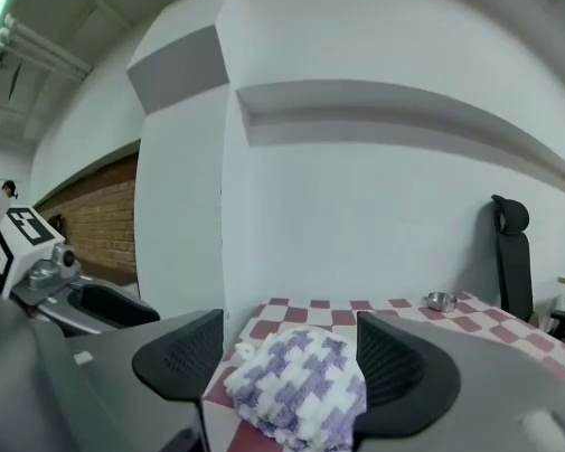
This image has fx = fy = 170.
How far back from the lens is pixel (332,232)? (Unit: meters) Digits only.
0.584
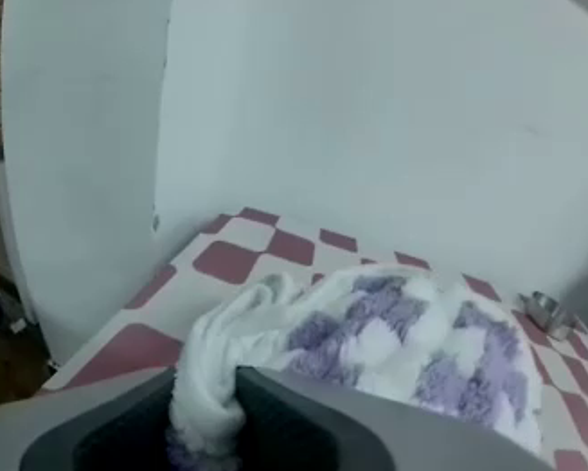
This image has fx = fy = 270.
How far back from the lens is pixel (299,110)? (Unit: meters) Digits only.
0.453
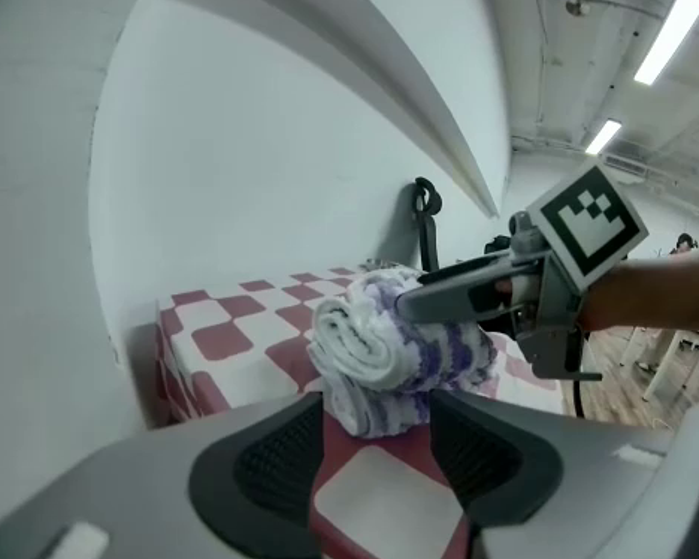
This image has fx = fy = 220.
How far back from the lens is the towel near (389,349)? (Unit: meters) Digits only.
0.161
